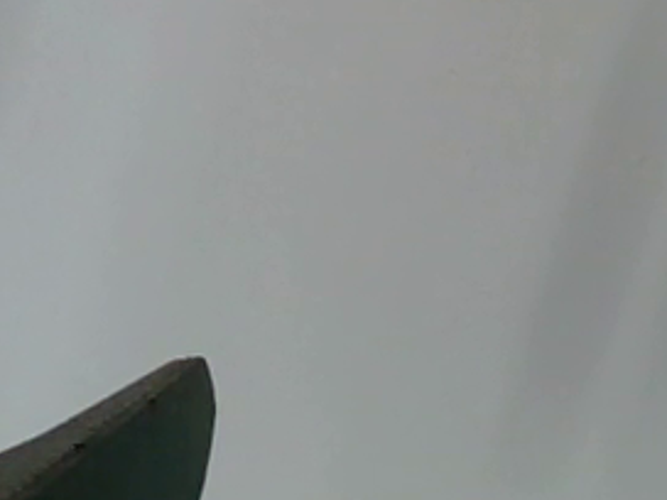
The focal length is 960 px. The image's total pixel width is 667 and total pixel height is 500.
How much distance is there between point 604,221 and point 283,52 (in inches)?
7.04

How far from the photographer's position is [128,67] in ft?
1.665

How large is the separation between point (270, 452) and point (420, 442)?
77mm

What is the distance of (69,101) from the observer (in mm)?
536

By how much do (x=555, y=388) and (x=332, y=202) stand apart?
129mm

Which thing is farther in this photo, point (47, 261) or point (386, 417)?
point (47, 261)

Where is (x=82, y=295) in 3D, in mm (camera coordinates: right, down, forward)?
(-125, 23, 507)

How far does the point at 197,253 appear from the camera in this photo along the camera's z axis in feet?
1.495

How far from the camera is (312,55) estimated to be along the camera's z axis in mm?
426

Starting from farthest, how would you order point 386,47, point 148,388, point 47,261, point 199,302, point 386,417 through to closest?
point 47,261 → point 199,302 → point 386,47 → point 386,417 → point 148,388

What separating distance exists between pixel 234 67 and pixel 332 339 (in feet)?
0.467

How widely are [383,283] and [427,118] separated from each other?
0.068 metres

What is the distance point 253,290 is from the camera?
0.429 m

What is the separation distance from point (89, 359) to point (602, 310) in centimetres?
27.5

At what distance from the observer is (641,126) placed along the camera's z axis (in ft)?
1.057

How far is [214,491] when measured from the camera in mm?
429

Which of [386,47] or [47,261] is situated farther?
[47,261]

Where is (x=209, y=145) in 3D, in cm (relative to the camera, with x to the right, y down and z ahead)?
(-5.6, -4.8, 46.1)

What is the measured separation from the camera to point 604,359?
0.319 meters

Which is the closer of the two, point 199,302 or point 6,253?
point 199,302

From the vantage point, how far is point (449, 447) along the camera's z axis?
35.4cm

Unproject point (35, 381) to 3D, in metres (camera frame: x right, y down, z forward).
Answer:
(-0.152, 0.068, 0.521)

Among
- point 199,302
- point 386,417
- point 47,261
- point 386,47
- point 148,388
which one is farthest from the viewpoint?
point 47,261
